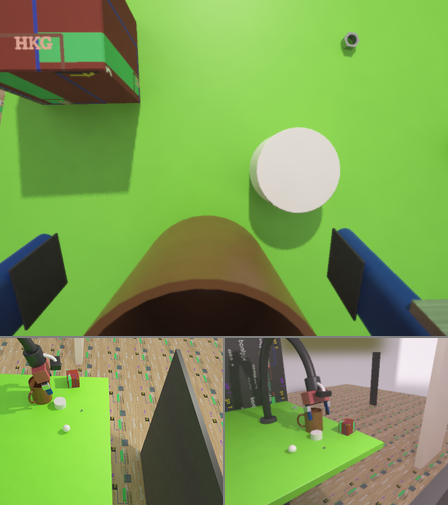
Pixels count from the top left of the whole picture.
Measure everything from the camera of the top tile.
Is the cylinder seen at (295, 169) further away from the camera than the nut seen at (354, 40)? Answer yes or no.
no
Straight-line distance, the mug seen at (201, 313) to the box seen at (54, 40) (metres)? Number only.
0.174
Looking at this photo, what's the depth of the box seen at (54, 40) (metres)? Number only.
0.113
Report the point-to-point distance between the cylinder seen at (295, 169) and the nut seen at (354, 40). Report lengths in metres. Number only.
0.106
